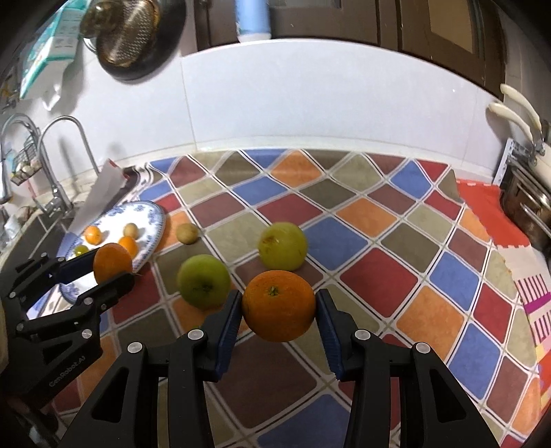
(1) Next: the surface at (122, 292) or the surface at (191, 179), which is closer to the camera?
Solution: the surface at (122, 292)
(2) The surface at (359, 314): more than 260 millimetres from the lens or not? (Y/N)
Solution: N
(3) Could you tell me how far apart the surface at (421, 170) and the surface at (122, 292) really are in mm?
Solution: 470 millimetres
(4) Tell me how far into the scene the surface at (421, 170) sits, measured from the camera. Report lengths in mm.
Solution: 323 millimetres
